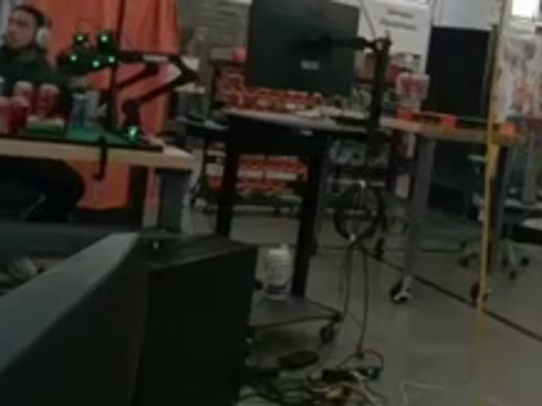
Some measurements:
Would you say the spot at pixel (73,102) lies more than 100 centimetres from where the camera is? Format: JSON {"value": true}
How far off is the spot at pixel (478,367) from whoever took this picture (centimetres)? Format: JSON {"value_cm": 301.6}
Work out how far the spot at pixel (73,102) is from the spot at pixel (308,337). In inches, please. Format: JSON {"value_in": 57.8}
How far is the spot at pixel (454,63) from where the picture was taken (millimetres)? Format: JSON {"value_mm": 3653}
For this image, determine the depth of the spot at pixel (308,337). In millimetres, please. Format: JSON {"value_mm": 3160}
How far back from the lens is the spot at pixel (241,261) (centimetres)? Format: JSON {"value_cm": 235.8}
